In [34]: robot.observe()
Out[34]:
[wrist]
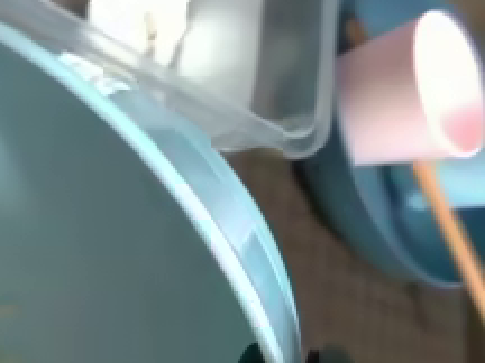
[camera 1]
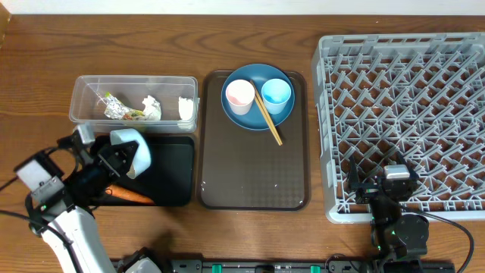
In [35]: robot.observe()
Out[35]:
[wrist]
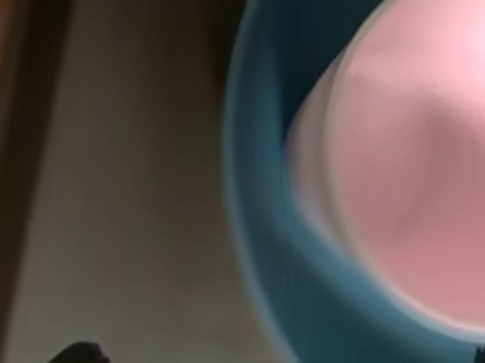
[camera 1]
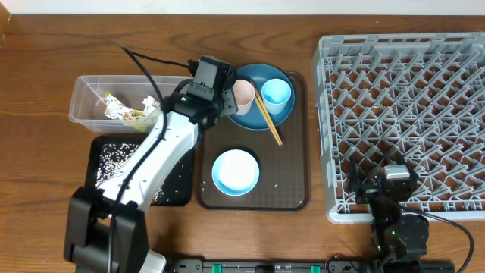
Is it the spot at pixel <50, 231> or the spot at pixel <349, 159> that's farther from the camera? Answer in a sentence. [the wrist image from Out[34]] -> As for the spot at pixel <50, 231> and the spot at pixel <349, 159>, the farther away is the spot at pixel <349, 159>.
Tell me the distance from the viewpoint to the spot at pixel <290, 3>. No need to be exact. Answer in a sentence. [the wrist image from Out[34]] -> From where the picture was taken, the spot at pixel <290, 3> is about 29cm away.
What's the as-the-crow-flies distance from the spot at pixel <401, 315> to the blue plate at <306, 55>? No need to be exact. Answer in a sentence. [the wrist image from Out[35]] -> The vector from the spot at pixel <401, 315> to the blue plate at <306, 55> has a length of 9cm.
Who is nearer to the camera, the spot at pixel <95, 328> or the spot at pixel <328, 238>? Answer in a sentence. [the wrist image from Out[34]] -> Comparing how far the spot at pixel <95, 328> and the spot at pixel <328, 238> are from the camera, the nearer is the spot at pixel <95, 328>.
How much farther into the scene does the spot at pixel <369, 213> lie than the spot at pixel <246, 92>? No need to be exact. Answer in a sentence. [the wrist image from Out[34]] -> Along the depth axis, the spot at pixel <369, 213> lies beyond the spot at pixel <246, 92> by 8cm.
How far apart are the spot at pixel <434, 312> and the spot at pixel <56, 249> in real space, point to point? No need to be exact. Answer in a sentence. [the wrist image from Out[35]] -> Measured in 3D, the distance from the spot at pixel <434, 312> to the spot at pixel <56, 249> is 12cm.
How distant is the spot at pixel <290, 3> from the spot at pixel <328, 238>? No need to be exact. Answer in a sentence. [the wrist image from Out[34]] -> The real-world distance between the spot at pixel <328, 238> and the spot at pixel <290, 3> is approximately 16cm.
